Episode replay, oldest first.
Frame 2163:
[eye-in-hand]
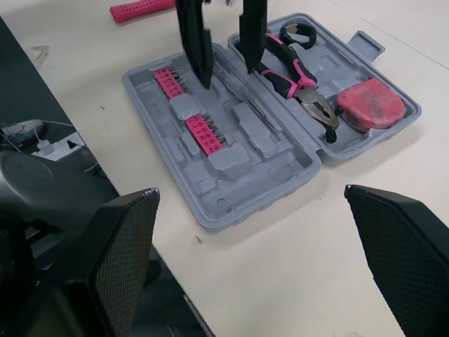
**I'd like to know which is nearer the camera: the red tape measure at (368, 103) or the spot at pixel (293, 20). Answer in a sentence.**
In this photo, of the red tape measure at (368, 103) and the spot at pixel (293, 20), the one closer to the camera is the red tape measure at (368, 103).

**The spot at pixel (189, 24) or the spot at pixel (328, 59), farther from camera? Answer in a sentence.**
In this photo, of the spot at pixel (189, 24) and the spot at pixel (328, 59), the more distant one is the spot at pixel (328, 59).

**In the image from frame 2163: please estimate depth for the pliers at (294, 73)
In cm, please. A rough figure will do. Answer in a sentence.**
The distance between the camera and the pliers at (294, 73) comes out to 30 cm.

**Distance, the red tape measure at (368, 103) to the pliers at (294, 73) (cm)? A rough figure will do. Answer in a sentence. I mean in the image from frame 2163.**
Measured point to point, the red tape measure at (368, 103) and the pliers at (294, 73) are 8 cm apart.

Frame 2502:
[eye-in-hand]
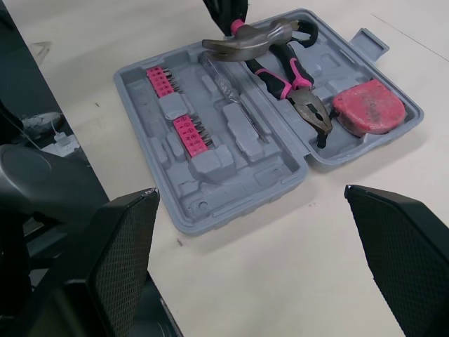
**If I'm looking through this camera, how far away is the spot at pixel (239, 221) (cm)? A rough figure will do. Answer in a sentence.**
In this image, the depth of the spot at pixel (239, 221) is roughly 23 cm.

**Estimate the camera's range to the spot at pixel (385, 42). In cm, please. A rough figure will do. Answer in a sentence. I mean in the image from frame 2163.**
Measured from the camera, the spot at pixel (385, 42) is 38 cm away.

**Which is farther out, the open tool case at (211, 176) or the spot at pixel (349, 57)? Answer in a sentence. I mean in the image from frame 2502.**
From the camera's viewpoint, the farther of the open tool case at (211, 176) and the spot at pixel (349, 57) is the spot at pixel (349, 57).

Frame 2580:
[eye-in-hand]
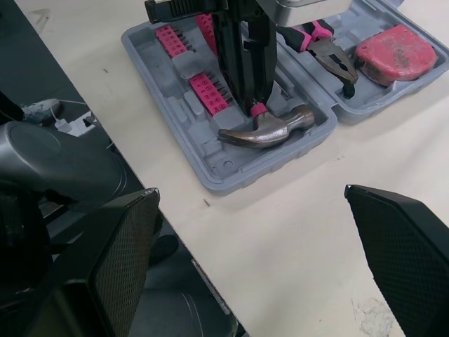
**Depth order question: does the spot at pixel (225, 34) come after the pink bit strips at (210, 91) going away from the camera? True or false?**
False.

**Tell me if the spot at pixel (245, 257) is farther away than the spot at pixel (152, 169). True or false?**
False.

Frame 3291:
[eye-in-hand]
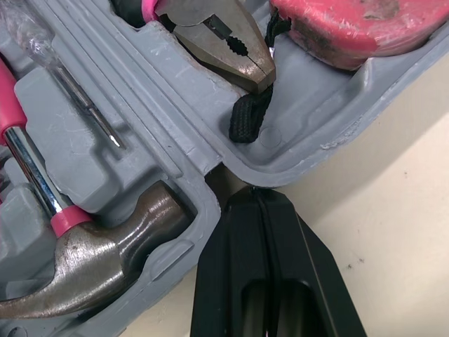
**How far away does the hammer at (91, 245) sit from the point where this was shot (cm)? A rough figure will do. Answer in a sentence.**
The hammer at (91, 245) appears at a camera distance of 9 cm.

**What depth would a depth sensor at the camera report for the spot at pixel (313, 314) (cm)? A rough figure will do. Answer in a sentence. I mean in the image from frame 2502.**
The spot at pixel (313, 314) sits 20 cm from the camera.

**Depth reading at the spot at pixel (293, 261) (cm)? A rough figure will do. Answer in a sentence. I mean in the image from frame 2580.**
The z-distance from the camera to the spot at pixel (293, 261) is 20 cm.

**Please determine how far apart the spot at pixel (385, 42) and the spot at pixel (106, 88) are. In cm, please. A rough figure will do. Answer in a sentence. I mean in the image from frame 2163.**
The 3D distance between the spot at pixel (385, 42) and the spot at pixel (106, 88) comes to 37 cm.

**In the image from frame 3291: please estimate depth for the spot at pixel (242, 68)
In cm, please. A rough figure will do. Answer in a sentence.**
Relative to the camera, the spot at pixel (242, 68) sits at a depth of 9 cm.

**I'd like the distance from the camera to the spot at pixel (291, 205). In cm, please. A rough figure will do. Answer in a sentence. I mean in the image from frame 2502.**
The spot at pixel (291, 205) has a depth from the camera of 24 cm.

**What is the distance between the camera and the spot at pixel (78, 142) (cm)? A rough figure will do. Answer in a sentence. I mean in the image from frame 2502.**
The z-distance from the camera to the spot at pixel (78, 142) is 28 cm.

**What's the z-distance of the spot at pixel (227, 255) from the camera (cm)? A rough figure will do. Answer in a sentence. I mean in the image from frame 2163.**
The distance between the camera and the spot at pixel (227, 255) comes out to 22 cm.

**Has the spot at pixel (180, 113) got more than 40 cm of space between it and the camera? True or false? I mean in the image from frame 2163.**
False.

